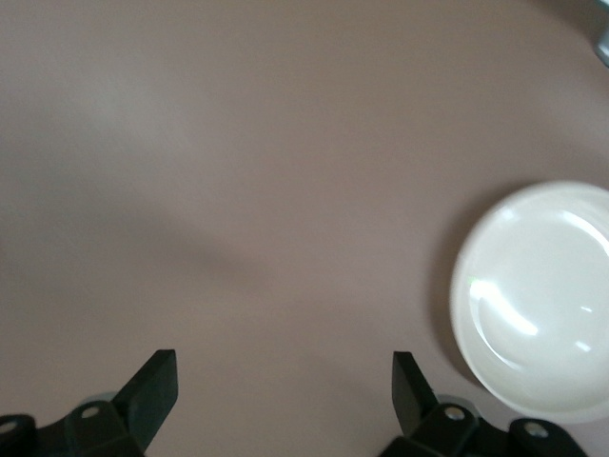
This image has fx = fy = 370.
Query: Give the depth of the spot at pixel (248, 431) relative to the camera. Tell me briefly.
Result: Along the camera's viewing axis, the spot at pixel (248, 431) is 320 mm out.
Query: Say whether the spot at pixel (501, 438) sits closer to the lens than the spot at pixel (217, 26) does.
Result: Yes.
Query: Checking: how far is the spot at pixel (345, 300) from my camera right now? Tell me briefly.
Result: Relative to the camera, the spot at pixel (345, 300) sits at a depth of 323 mm.
